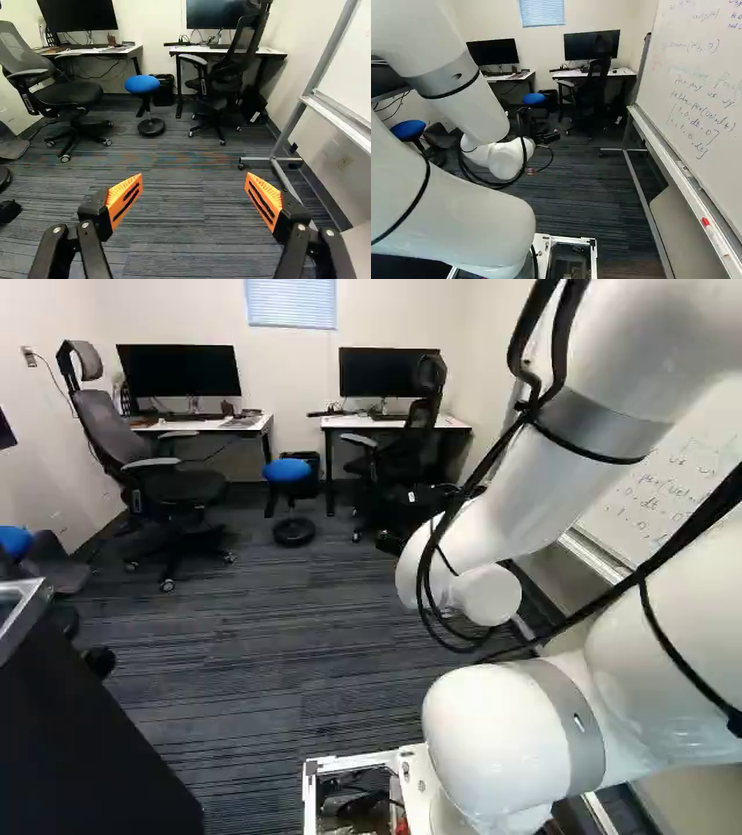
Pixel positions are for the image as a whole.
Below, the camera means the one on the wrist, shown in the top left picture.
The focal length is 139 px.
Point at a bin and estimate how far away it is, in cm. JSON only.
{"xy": [163, 89], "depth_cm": 203.0}
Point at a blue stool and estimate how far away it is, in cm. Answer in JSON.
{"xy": [141, 84], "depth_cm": 121.5}
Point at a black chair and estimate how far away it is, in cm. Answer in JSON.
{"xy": [214, 81], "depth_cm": 121.1}
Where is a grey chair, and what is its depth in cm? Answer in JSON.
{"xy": [64, 93], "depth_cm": 116.4}
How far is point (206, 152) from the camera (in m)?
1.436
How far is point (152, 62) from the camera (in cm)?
196.6
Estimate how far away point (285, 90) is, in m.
1.493
